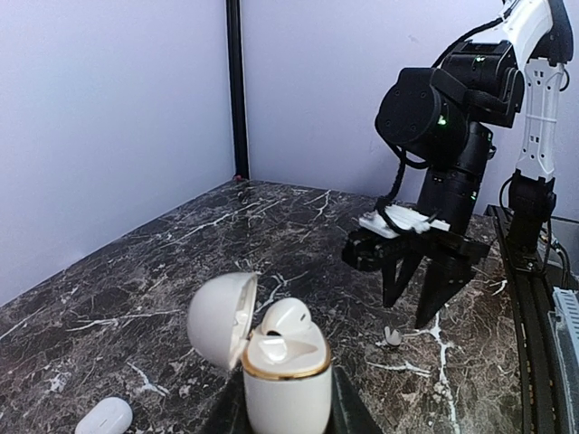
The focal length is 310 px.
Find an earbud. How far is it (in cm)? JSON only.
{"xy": [288, 316], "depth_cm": 9.3}
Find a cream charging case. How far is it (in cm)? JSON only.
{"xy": [286, 366], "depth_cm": 6.5}
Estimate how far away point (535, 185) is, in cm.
39.1
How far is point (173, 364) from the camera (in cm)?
30.1
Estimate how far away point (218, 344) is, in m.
0.065
